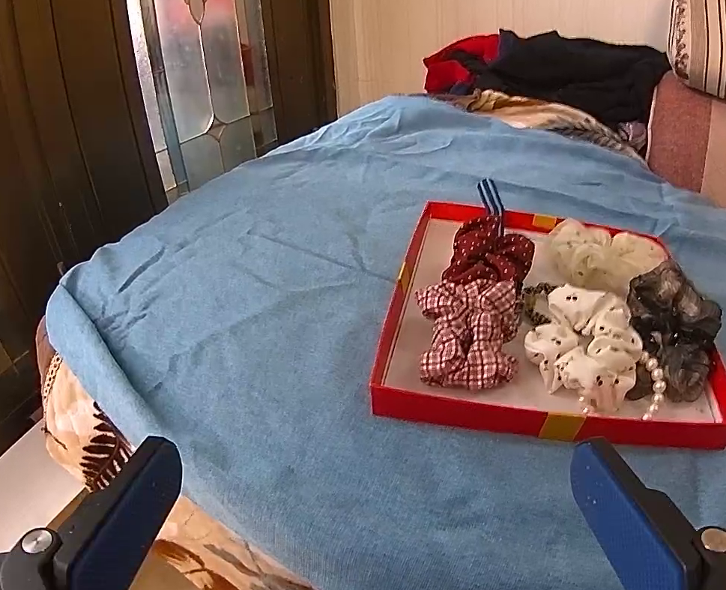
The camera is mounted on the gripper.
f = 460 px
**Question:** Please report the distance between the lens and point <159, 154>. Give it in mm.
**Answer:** 891 millimetres

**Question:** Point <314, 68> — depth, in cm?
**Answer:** 117 centimetres

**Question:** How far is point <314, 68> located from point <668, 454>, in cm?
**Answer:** 123 centimetres

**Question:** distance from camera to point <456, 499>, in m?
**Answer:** 0.24 metres

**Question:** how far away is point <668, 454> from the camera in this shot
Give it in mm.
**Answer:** 247 millimetres

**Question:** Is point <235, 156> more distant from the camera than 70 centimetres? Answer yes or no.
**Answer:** Yes

